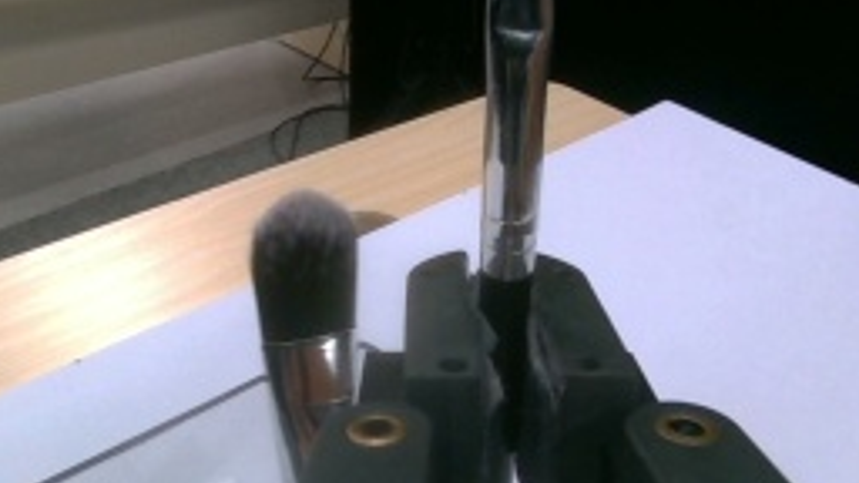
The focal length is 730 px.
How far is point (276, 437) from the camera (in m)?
0.133
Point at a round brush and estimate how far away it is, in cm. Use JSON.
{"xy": [307, 283], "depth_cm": 12.2}
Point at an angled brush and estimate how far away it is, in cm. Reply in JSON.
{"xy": [518, 119], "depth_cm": 8.2}
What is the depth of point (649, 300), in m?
0.318
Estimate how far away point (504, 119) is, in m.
0.082
